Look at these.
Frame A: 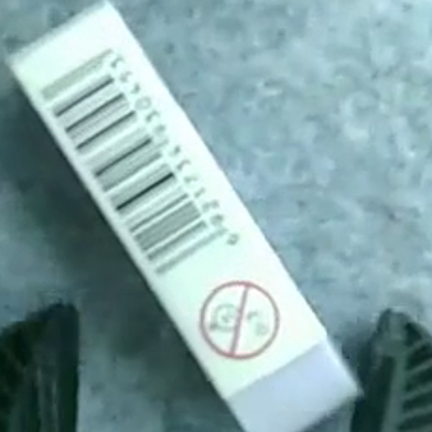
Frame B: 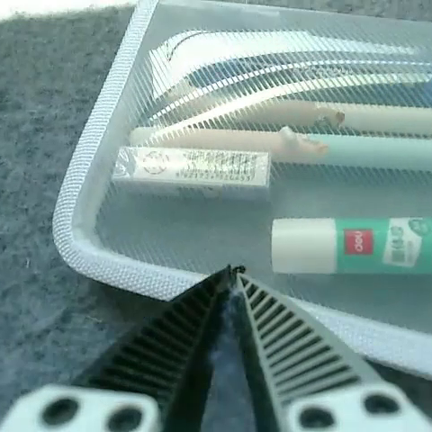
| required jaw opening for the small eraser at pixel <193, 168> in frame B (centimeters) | 2 |
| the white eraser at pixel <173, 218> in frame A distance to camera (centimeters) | 11 |
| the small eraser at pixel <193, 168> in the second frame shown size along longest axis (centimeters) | 6 |
